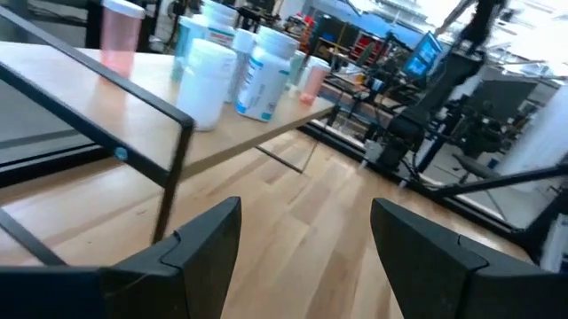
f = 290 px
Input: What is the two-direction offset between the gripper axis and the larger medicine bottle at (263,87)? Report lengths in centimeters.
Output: left 3.2 / up 2.9
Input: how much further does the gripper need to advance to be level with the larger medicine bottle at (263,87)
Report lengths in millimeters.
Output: 183
